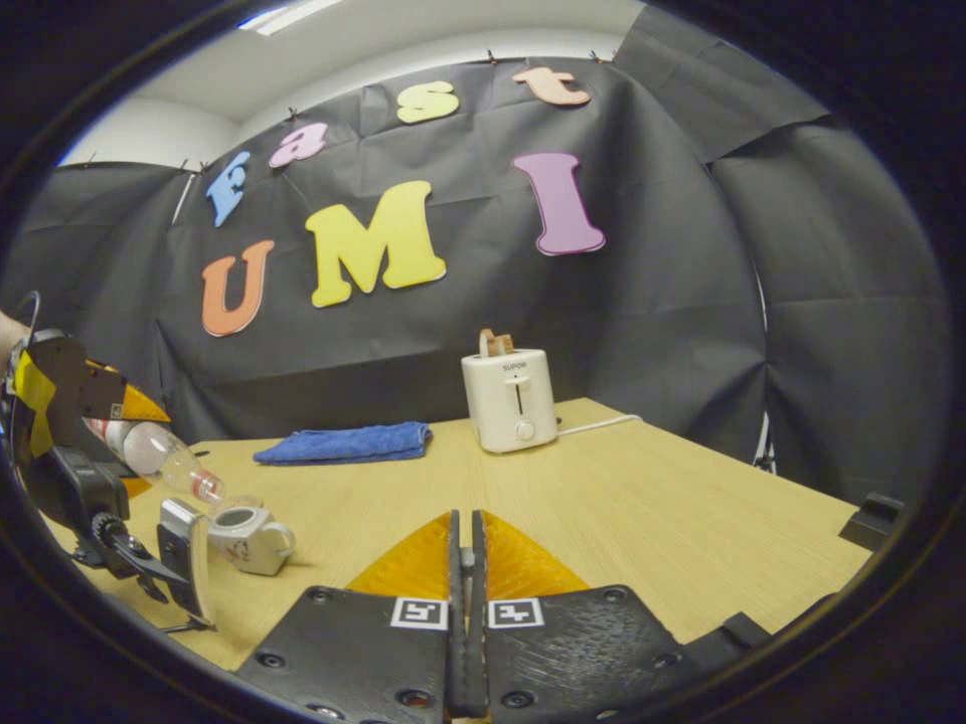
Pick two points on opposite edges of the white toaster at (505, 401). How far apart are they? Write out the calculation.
Actual size ≈ 13.5 cm
Opposite edges: (468, 407), (551, 394)
Size in the image = √((551 - 468)² + (407 - 394)²) = 84 px
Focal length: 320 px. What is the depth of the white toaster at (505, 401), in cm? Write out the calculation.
Distance from the camera = focal length × actual size / size in the image = 320 × 13.5 / 84 = 51.4 cm
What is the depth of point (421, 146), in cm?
71.5
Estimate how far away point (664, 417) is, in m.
0.669
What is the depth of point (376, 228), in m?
0.735
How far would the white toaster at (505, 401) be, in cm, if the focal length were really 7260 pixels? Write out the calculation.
Distance from the camera = focal length × actual size / size in the image = 7260 × 13.5 / 84 = 1166.8 cm
